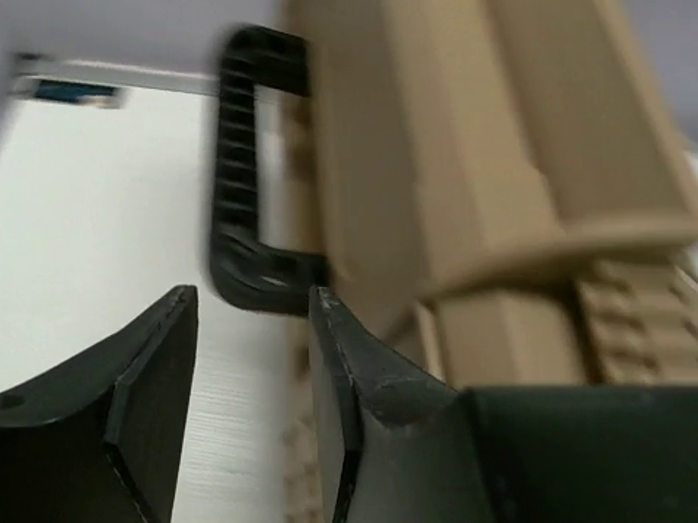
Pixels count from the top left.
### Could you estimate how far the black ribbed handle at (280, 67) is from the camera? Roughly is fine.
approximately 321mm

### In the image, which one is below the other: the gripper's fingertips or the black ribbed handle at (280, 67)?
the gripper's fingertips

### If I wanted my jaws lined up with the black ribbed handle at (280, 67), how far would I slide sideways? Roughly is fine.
9mm right

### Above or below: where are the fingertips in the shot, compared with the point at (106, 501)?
above

